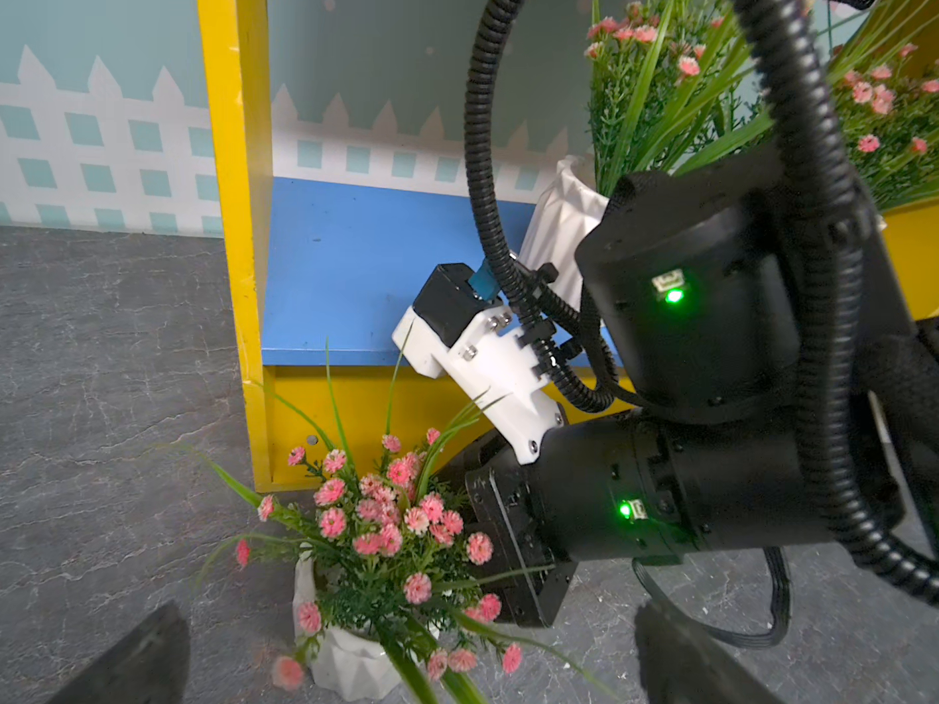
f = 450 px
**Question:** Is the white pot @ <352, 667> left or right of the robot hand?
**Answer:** left

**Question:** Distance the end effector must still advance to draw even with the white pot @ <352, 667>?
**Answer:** roughly 8.8 cm

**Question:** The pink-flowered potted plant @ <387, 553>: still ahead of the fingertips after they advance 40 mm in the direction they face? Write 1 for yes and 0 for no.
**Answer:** 1

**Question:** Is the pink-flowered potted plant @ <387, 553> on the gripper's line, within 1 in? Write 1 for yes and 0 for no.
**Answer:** 0

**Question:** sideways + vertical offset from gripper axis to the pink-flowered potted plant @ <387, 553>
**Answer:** 0.8 cm to the left and 4.3 cm down

